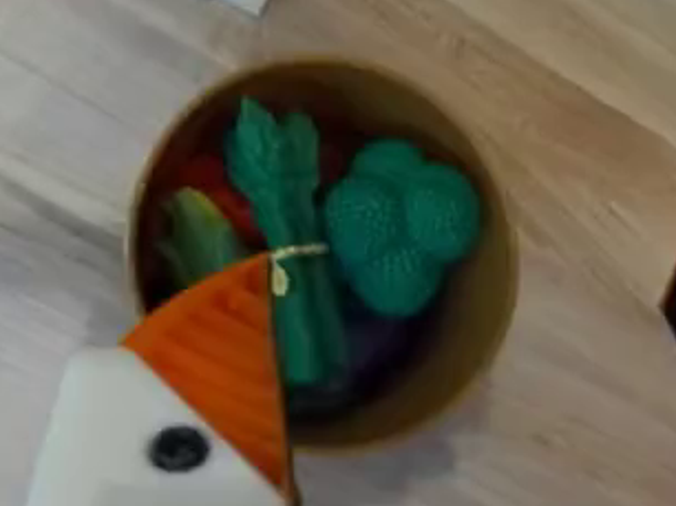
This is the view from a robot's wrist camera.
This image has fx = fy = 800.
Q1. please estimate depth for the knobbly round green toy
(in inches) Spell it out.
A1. Eleven inches

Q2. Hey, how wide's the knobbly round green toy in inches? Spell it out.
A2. Two inches

